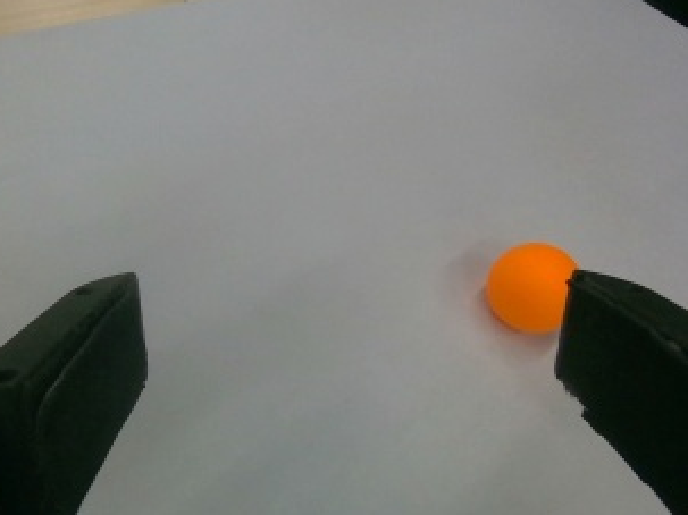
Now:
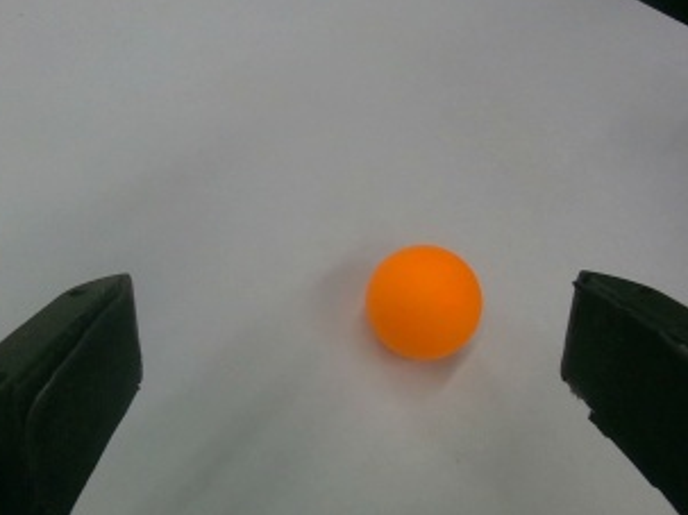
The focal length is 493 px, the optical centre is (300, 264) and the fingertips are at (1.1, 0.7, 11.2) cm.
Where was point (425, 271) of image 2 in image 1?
[537, 263]
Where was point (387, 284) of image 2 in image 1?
[504, 272]
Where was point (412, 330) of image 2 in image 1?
[526, 307]
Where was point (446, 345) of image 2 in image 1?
[551, 322]
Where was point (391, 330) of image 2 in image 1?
[507, 308]
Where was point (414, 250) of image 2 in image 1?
[529, 246]
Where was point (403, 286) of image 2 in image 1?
[518, 274]
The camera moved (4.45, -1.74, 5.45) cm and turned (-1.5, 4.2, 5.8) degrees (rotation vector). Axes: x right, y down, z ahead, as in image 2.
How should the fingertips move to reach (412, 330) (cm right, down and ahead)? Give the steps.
Same point in image 1: (526, 307)
Lens distortion: small
Corrected for the turn = (526, 307) rotated by (1.5, -4.2, -5.8) degrees = (486, 272)
Shift in x = 486 - 412 = 74 px
Pixels from centre = 486 - 300 = 186 px
Depth = (focal length · move right - pixels from centre · move ahead) / shift = (493 · 4.45 - 186 · 5.45) / 74 = (2193.85 - 1013.7) / 74 = 1180.15 / 74 = 15.9 cm
Right of the camera = (x - centre x) · depth / focal length = (412 - 300) · 15.9 / 493 = 3.6 cm
Down from the camera = (y - centre y) · depth / focal length = (330 - 264) · 15.9 / 493 = 2.1 cm
From the fingertips = (right, down, depth) - fingertips = (3.6, 2.1, 15.9) - (1.1, 0.7, 11.2) = (2.5, 1.4, 4.7) cm
Would the fingertips close on that exact spot? no
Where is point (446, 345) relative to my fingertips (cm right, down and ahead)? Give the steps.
Same point in image 1: (551, 322)
Lens distortion: small
Corrected for the turn = (551, 322) rotated by (1.5, -4.2, -5.8) degrees = (510, 284)
Shift in x = 510 - 446 = 64 px
Pixels from centre = 510 - 300 = 210 px
Depth = (focal length · move right - pixels from centre · move ahead) / shift = (493 · 4.45 - 210 · 5.45) / 64 = (2193.85 - 1144.5) / 64 = 1049.35 / 64 = 16.4 cm
Right of the camera = (x - centre x) · depth / focal length = (446 - 300) · 16.4 / 493 = 4.9 cm
Down from the camera = (y - centre y) · depth / focal length = (345 - 264) · 16.4 / 493 = 2.7 cm
From the fingertips = (right, down, depth) - fingertips = (4.9, 2.7, 16.4) - (1.1, 0.7, 11.2) = (3.8, 2.0, 5.2) cm
Would the fingertips close on that exact spot? no
